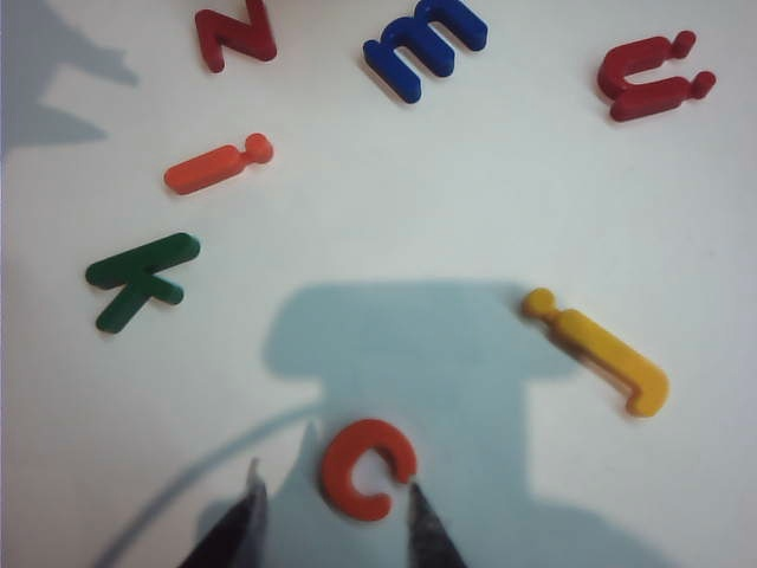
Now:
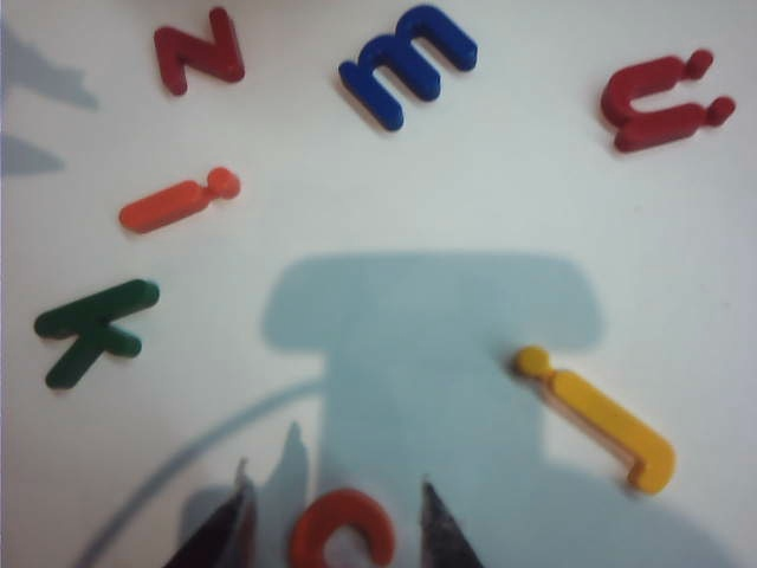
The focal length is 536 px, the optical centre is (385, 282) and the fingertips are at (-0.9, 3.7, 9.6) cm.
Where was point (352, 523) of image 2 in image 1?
[376, 447]
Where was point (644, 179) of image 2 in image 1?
[636, 145]
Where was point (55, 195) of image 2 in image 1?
[100, 161]
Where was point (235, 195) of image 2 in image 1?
[269, 161]
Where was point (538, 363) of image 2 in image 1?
[545, 305]
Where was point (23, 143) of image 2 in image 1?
[69, 116]
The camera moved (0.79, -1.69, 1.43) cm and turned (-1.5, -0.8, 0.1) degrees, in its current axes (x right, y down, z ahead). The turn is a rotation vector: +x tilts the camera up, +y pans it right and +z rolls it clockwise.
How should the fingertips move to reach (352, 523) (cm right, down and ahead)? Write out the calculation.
Match in image 1: (376, 447)
Lens distortion: small
Without the rotation = (376, 447) rotated by (1.5, 0.8, -0.1) degrees = (384, 432)
Disparity in y = 432 - 523 = -91 px
Pixels from centre = 432 - 282 = 150 px
Depth = (focal length * move down - pixels from centre * move ahead) / disparity = (536 * (-1.69) - 150 * 1.43) / (-91) = (-905.84 - 214.5) / (-91) = -1120.34 / (-91) = 12.3 cm
Right of the camera = (x - centre x) * depth / focal length = (352 - 385) * 12.3 / 536 = -0.8 cm
Down from the camera = (y - centre y) * depth / focal length = (523 - 282) * 12.3 / 536 = 5.5 cm
Offset = (right, down, depth) - fingertips = (-0.8, 5.5, 12.3) - (-0.9, 3.7, 9.6) = (0.1, 1.8, 2.7) cm
Between the fingers? no
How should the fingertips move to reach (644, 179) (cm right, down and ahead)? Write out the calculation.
Match in image 1: (636, 145)
Lens distortion: small
Without the rotation = (636, 145) rotated by (1.5, 0.8, -0.1) degrees = (647, 129)
Disparity in y = 129 - 179 = -50 px
Pixels from centre = 129 - 282 = -153 px
Depth = (focal length * move down - pixels from centre * move ahead) / disparity = (536 * (-1.69) - (-153) * 1.43) / (-50) = (-905.84 - (-218.79)) / (-50) = -687.05 / (-50) = 13.7 cm
Right of the camera = (x - centre x) * depth / focal length = (644 - 385) * 13.7 / 536 = 6.6 cm
Down from the camera = (y - centre y) * depth / focal length = (179 - 282) * 13.7 / 536 = -2.6 cm
Offset = (right, down, depth) - fingertips = (6.6, -2.6, 13.7) - (-0.9, 3.7, 9.6) = (7.5, -6.3, 4.1) cm
Between the fingers? no
